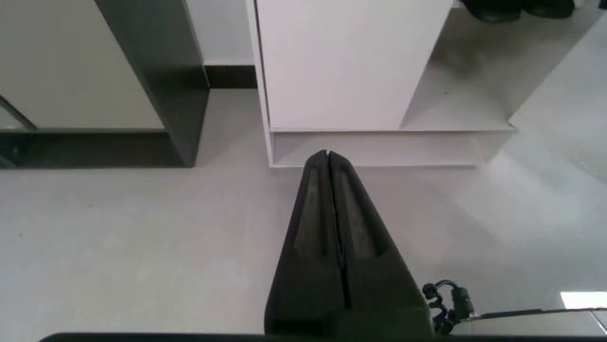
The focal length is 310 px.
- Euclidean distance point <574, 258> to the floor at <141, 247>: 0.79 m
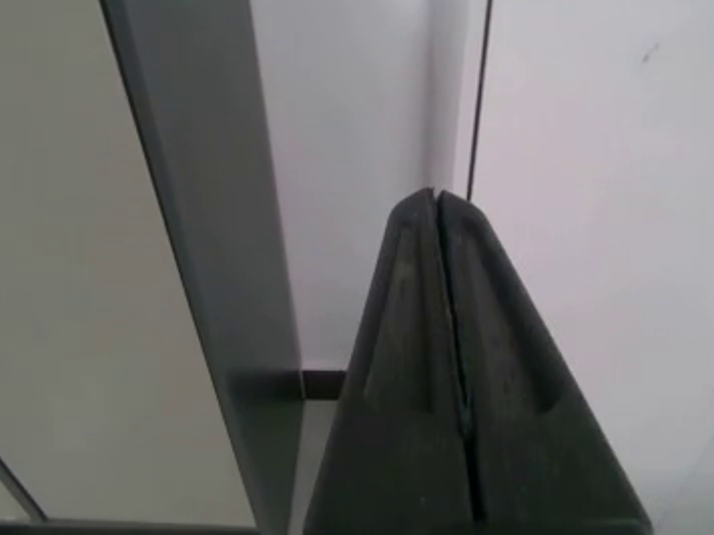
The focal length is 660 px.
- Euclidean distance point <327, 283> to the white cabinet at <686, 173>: 0.50 m
